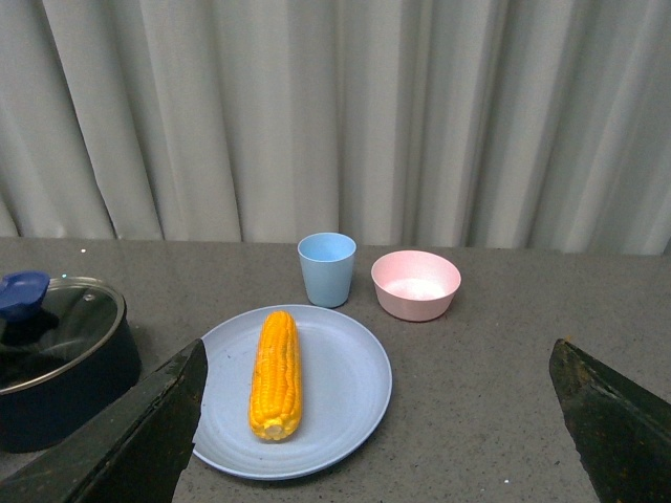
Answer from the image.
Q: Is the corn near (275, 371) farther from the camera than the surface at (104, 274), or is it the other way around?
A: surface at (104, 274)
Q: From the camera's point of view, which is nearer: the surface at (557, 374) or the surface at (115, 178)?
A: surface at (557, 374)
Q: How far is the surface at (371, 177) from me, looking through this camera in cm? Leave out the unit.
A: 68.4
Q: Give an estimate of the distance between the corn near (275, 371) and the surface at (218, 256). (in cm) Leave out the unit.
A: 34.1
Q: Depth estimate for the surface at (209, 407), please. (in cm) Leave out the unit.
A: 42.2
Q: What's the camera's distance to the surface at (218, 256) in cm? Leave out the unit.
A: 69.7
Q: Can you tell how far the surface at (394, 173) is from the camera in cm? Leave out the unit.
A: 67.4
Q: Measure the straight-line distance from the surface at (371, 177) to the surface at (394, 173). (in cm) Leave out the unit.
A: 3.8
